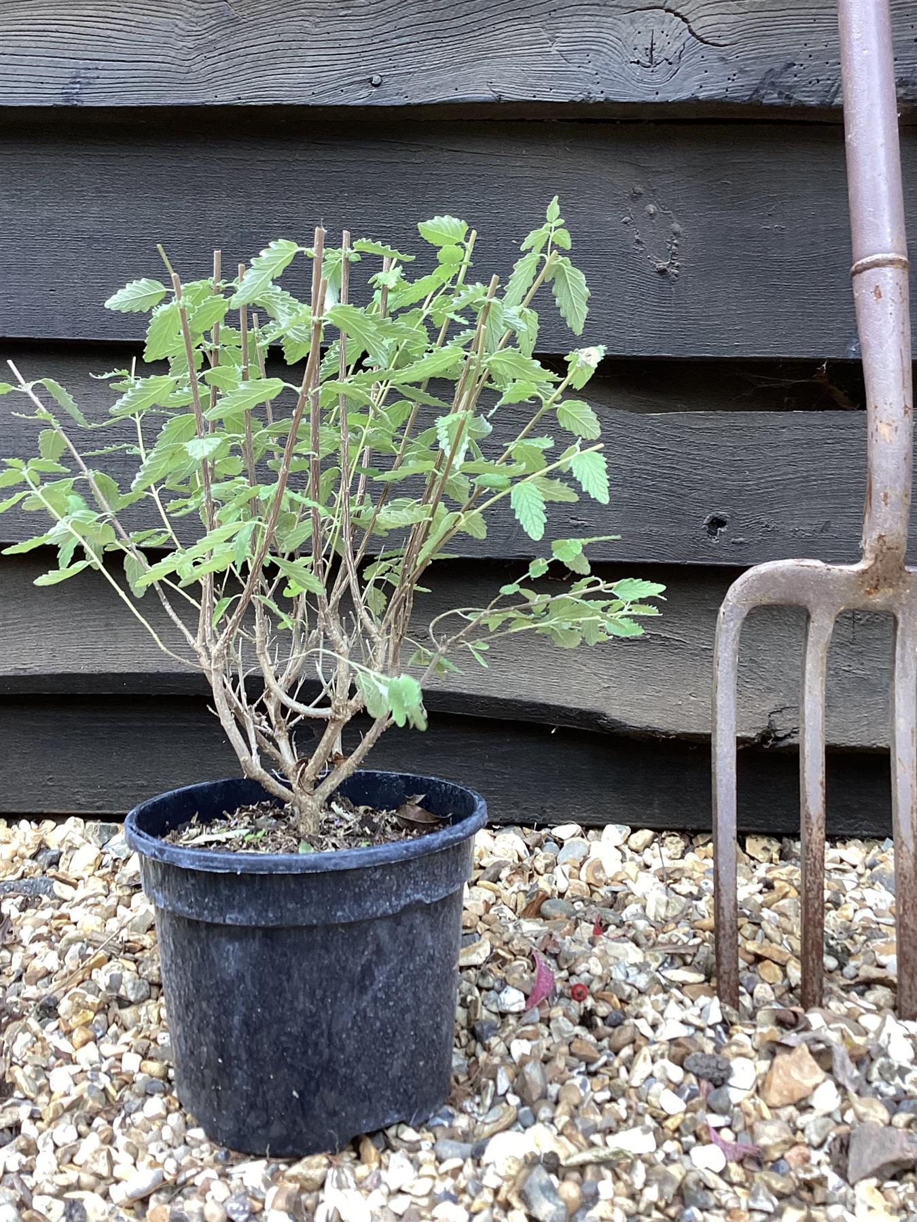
Whats the length of the serrated green leaf at <570, 293>
A) 1.8 cm
B) 4.5 cm
C) 2.9 cm
D) 1.1 cm
B)
What does the serrated green leaf at <570, 293> measure across?
A) 0.4 cm
B) 2.0 cm
C) 0.9 cm
B)
Set the gripper width for the black plastic pot: how wide is it?
A) 11.7 cm
B) 22.4 cm
C) 43.0 cm
B)
Quick question, how long is the green leaf at <246, 397>?
A) 4.2 cm
B) 8.5 cm
A)
The plastic pot rim — how long is it?
A) 20.0 cm
B) 10.6 cm
C) 5.7 cm
D) 3.0 cm
A)
